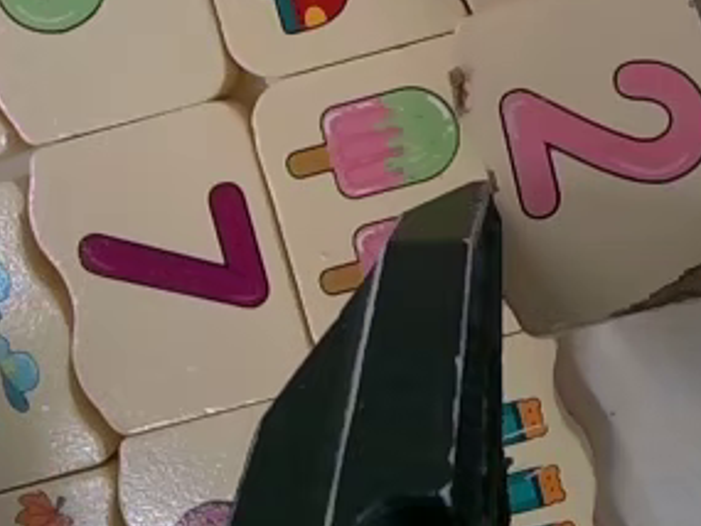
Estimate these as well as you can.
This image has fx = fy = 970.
From where this photo was taken, how far away is the spot at column 414, row 340? In centimeters, please. Round it. Tell me briefly.
Answer: 7 centimetres from the camera.
Is the spot at column 520, row 352 less than 7 centimetres out from the lens?
Answer: No.
Depth to the spot at column 473, row 18, please. In centimeters, please. Round it. Tell me briefly.
Answer: I'd say 10 centimetres.
Tell me how far into the scene the spot at column 274, row 210 sits, measured from the camera. In centimeters, please. Round it. Tell me briefly.
Answer: Roughly 11 centimetres from the viewpoint.
The spot at column 569, row 441 and the spot at column 313, row 291: distance? In centimeters, please. Round it. Tell me briefly.
Answer: Straight line: 3 centimetres.
